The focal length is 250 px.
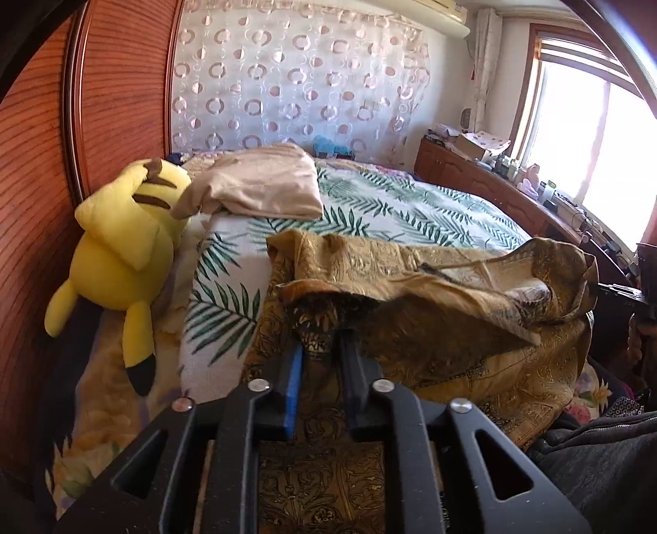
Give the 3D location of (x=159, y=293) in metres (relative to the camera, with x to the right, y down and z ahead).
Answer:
(-0.329, 0.035, 0.436)

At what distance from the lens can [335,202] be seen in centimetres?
37.1

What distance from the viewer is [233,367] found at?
0.154m

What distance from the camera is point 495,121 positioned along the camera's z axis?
1.532 metres

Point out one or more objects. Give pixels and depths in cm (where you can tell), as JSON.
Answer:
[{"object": "mustard-brown paisley garment", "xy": [435, 288]}, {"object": "yellow plush toy", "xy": [119, 255], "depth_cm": 30.5}, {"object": "folded beige cloth", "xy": [263, 185], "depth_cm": 30.5}, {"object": "wooden wardrobe", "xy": [103, 103]}]

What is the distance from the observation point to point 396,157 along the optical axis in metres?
2.134

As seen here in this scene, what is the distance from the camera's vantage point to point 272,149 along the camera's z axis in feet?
1.333

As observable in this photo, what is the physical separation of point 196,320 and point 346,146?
2.197m

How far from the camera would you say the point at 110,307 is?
1.090 ft

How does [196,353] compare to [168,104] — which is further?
[168,104]

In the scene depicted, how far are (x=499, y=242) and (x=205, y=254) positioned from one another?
47.4cm

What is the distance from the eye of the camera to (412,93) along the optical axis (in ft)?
5.661

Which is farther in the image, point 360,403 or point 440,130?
point 440,130

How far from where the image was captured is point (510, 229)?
457 millimetres

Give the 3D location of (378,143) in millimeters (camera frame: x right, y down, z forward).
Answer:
(503, -1196, 2017)

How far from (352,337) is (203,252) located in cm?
20.0

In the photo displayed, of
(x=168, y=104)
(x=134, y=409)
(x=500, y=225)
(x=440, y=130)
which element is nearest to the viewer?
(x=134, y=409)

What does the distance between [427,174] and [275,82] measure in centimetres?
155.3
